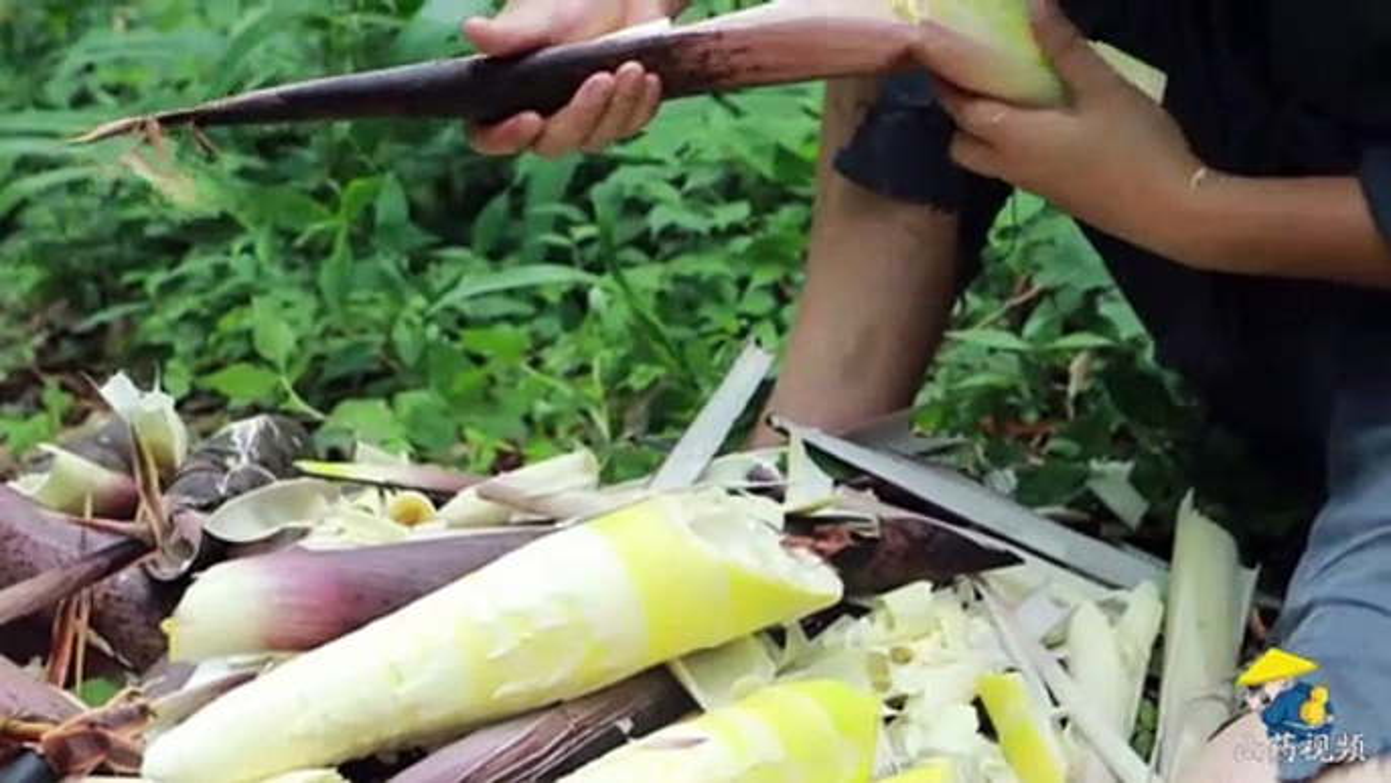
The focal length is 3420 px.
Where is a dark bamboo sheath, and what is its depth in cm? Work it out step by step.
Position in the image: (570, 67)
Edge pixels: (78, 140), (911, 37)
Apparent size = sqrt((911 - 78)^2 + (140 - 37)^2) = 839 px
Actual size ≈ 42.9 cm
Depth = focal length * actual size / apparent size = 3420 * 42.9 / 839 = 174.9 cm
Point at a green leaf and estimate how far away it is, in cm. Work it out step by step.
Position in the image: (511, 282)
Edge pixels: (430, 307), (597, 278)
Apparent size = sqrt((597 - 430)^2 + (307 - 278)^2) = 169 px
Actual size ≈ 12.0 cm
Depth = focal length * actual size / apparent size = 3420 * 12.0 / 169 = 242.8 cm
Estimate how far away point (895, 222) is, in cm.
210.1
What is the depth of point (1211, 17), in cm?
187.5
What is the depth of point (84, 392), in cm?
253.1
